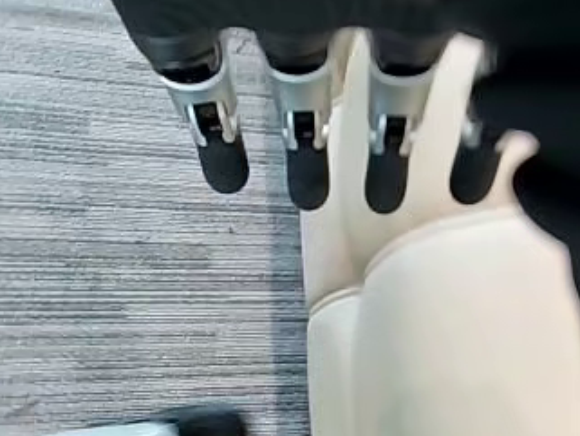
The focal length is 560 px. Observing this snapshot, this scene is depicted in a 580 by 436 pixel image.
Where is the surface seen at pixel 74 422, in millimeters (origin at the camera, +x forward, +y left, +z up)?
(601, 214, -209)

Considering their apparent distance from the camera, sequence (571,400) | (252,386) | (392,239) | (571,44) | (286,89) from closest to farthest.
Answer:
(571,44) < (286,89) < (571,400) < (392,239) < (252,386)

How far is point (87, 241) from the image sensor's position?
2.163 feet

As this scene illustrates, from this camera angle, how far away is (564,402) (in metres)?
0.257

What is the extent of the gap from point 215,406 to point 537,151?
0.600m

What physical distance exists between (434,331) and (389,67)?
20.6cm

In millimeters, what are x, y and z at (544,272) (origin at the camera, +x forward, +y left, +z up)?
(282, -135, -28)

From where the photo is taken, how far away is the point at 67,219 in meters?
0.665

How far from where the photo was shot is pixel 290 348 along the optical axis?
644 mm

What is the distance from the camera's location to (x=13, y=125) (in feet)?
2.271

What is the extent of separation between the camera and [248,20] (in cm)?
8.4

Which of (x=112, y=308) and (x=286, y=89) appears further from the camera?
(x=112, y=308)

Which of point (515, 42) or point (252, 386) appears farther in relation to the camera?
point (252, 386)

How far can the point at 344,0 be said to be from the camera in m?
0.074

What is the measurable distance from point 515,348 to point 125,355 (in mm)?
448

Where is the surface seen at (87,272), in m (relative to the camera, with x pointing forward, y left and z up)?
(0.647, 0.209, -0.061)

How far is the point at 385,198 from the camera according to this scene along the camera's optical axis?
0.625 feet

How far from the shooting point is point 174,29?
9.0 centimetres

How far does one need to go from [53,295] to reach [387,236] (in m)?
0.398

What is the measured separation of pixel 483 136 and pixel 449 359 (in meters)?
0.193

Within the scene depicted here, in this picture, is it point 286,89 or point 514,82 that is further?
point 286,89

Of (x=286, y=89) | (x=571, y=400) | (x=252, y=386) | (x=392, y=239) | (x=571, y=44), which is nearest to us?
(x=571, y=44)

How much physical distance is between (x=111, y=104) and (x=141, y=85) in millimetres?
41
